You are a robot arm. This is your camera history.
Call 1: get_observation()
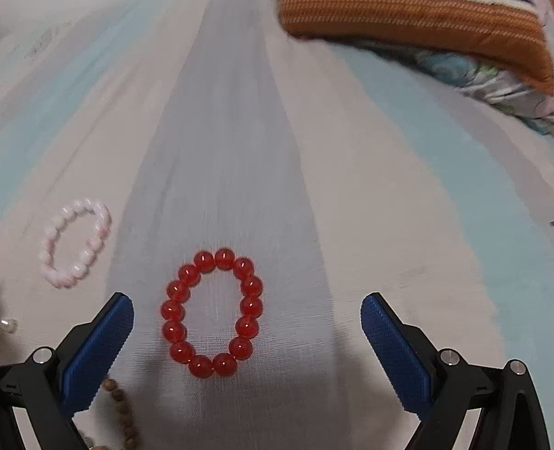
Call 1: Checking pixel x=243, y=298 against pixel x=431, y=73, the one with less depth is pixel x=243, y=298.
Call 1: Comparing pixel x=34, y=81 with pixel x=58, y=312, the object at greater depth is pixel x=34, y=81.
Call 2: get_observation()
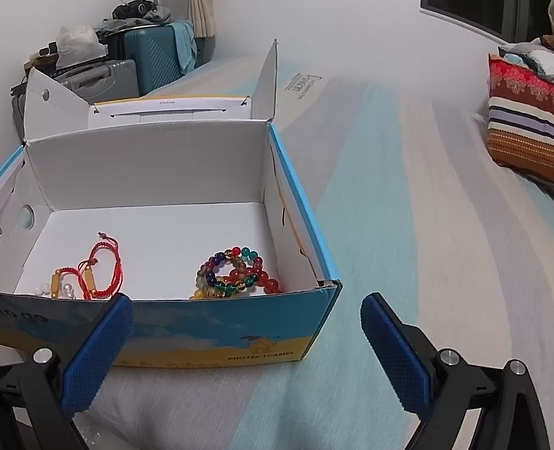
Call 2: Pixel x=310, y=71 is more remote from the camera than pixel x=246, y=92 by 21 cm.
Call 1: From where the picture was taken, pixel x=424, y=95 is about 42 cm away.
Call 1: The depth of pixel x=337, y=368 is 15 cm.
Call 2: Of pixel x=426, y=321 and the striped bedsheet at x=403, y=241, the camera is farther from the striped bedsheet at x=403, y=241.
